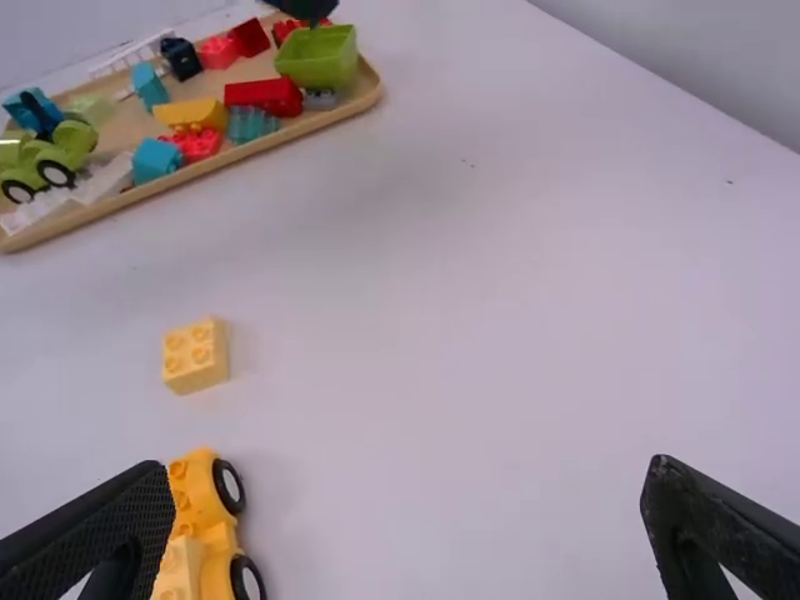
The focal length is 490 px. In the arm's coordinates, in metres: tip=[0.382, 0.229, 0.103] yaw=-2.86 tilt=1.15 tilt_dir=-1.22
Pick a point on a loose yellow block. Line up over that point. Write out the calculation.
Loose yellow block: at (194, 355)
Where the gripper would land: below the image
Error right in the image ≈ -0.140 m
Error up in the image ≈ 0.123 m
Image right, in the arm's axes = (cos(yaw), sin(yaw)) = (cos(-2.86), sin(-2.86)) = (-0.961, -0.278)
Image up, in the arm's axes = (-sin(yaw), cos(yaw)) = (0.278, -0.961)
Move = error right * image right + error up * image up = -0.140 * (-0.961, -0.278) + 0.123 * (0.278, -0.961) = (0.169, -0.079) m
Goal = tip + move = (0.382, 0.229) + (0.169, -0.079) = (0.551, 0.150) m
Distance to move = sqrt(0.169^2 + (-0.079)^2) = 0.187 m
Already lined up (within 0.02 m)? 0.187 >= 0.02, so no
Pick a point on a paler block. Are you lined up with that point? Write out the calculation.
Paler block: at (179, 573)
Where the gripper would land: below the image
Error right in the image ≈ -0.106 m
Error up in the image ≈ 0.007 m
Image right, in the arm's axes = (cos(yaw), sin(yaw)) = (cos(-2.86), sin(-2.86)) = (-0.961, -0.278)
Image up, in the arm's axes = (-sin(yaw), cos(yaw)) = (0.278, -0.961)
Move = error right * image right + error up * image up = -0.106 * (-0.961, -0.278) + 0.007 * (0.278, -0.961) = (0.104, 0.023) m
Goal = tip + move = (0.382, 0.229) + (0.104, 0.023) = (0.486, 0.252) m
Distance to move = sqrt(0.104^2 + 0.023^2) = 0.107 m
Lined up (within 0.02 m)? 0.107 >= 0.02, so no
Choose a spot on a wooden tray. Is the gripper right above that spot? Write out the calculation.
Wooden tray: at (373, 93)
Where the gripper would land: below the image
Error right in the image ≈ -0.045 m
Error up in the image ≈ 0.392 m
Image right, in the arm's axes = (cos(yaw), sin(yaw)) = (cos(-2.86), sin(-2.86)) = (-0.961, -0.278)
Image up, in the arm's axes = (-sin(yaw), cos(yaw)) = (0.278, -0.961)
Move = error right * image right + error up * image up = -0.045 * (-0.961, -0.278) + 0.392 * (0.278, -0.961) = (0.152, -0.364) m
Goal = tip + move = (0.382, 0.229) + (0.152, -0.364) = (0.534, -0.135) m
Distance to move = sqrt(0.152^2 + (-0.364)^2) = 0.394 m
Lined up (within 0.02 m)? 0.394 >= 0.02, so no
